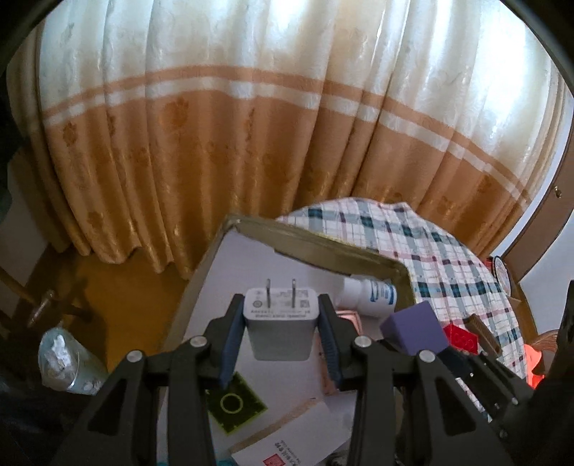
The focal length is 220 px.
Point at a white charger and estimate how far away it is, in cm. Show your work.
Location: (282, 317)
Edges: (245, 319), (317, 319)
Span in pixels = 317 - 245 = 72 px
Actual span: about 3.4 cm
Distance = focal length * actual span / span in pixels = 220 * 3.4 / 72 = 10.4 cm
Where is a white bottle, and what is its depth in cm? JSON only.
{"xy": [369, 296], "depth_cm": 18.7}
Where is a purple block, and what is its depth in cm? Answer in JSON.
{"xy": [413, 329], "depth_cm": 11.2}
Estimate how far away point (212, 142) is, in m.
0.505
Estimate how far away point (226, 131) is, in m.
0.420
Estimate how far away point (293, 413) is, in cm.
13.0
